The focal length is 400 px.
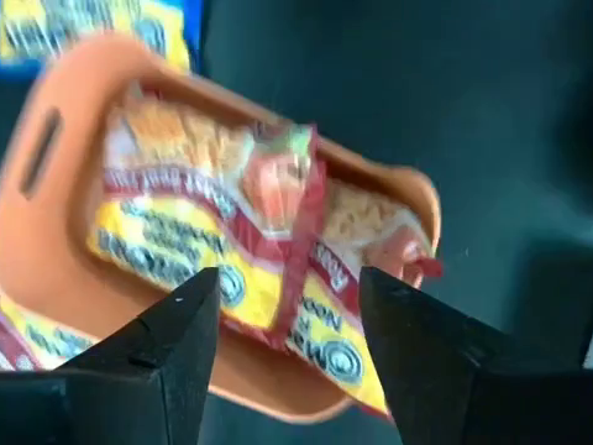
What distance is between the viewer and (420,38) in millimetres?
263

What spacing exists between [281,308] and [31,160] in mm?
161

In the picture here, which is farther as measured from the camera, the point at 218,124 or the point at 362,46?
the point at 362,46

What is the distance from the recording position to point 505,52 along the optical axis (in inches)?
10.72

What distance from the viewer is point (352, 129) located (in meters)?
0.266

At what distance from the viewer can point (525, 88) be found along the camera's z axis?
27.8 cm

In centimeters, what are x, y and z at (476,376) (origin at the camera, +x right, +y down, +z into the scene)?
(2.6, 2.3, 6.2)

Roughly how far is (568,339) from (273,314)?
24.4 cm

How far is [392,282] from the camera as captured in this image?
0.096m

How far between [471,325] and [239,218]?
13.6cm

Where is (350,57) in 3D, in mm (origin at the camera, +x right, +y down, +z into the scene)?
(34, -105, 259)

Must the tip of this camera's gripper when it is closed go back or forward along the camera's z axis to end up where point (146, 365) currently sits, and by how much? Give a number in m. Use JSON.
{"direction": "back", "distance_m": 0.052}

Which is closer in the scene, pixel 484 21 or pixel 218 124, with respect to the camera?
pixel 218 124

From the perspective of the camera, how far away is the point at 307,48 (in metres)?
0.254

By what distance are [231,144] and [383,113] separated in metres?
0.120

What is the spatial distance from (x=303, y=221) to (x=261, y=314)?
0.168 ft

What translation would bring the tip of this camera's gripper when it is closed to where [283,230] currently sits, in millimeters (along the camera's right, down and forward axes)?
(-7, -14, 81)

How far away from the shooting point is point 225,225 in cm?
19.8

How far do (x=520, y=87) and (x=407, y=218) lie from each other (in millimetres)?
156

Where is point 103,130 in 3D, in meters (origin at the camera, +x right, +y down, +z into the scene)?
(-0.117, -0.056, 0.233)

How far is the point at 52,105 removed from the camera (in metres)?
0.192

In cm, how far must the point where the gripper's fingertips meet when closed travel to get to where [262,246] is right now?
8.6

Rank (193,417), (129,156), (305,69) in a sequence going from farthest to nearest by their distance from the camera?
(305,69), (129,156), (193,417)

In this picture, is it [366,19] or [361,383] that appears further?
[366,19]

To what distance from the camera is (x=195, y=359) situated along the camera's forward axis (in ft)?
0.254

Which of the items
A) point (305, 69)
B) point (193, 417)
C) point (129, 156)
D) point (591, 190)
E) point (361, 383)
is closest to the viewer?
point (193, 417)

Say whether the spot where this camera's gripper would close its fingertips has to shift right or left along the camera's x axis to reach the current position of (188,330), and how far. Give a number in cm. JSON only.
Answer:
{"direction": "left", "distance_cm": 2.0}
